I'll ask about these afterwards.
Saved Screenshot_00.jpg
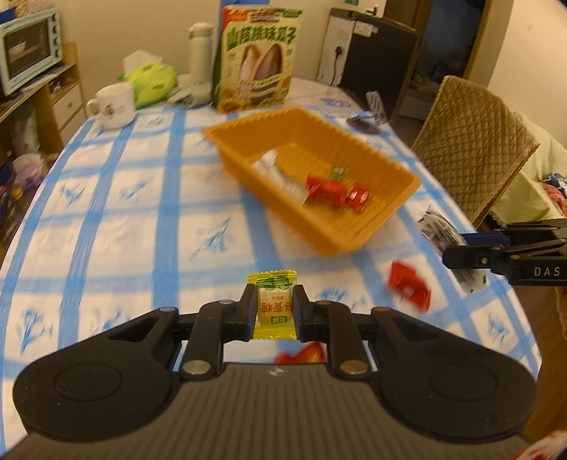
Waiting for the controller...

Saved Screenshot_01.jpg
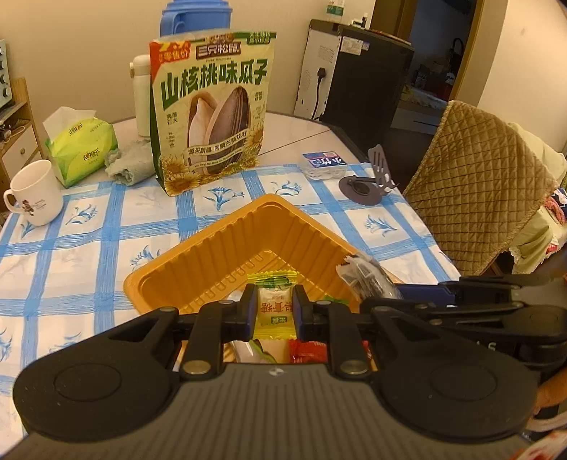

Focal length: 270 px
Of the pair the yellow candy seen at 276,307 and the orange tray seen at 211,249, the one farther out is the orange tray.
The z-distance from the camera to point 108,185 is 0.40 m.
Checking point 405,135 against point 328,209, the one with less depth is point 328,209.
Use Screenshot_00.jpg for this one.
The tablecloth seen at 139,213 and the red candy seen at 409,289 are 0.36 m apart.
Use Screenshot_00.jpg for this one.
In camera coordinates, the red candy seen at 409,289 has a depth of 0.29 m.
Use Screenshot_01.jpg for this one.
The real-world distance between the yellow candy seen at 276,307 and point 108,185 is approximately 0.42 m.
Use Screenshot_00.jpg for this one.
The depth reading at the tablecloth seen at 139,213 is 0.33 m.
